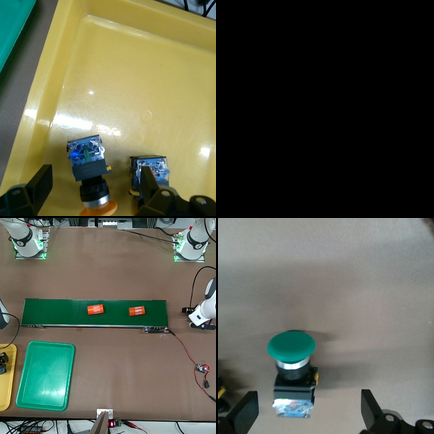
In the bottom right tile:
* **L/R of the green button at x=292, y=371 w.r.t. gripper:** Left
